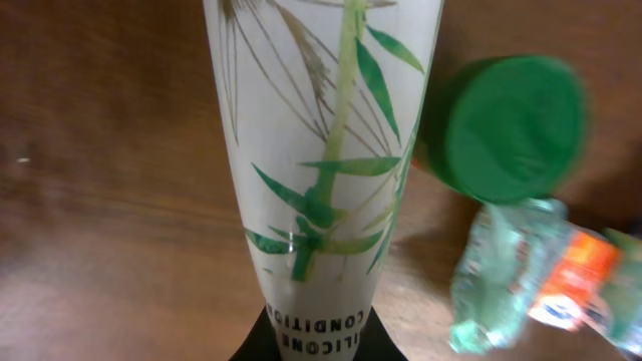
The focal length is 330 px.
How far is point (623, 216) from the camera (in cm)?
26.4
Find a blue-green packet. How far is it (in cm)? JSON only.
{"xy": [518, 241], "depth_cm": 20.8}
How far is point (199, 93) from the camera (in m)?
0.201
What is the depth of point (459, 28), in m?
0.211
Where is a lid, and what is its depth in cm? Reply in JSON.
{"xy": [505, 134], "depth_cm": 14.3}
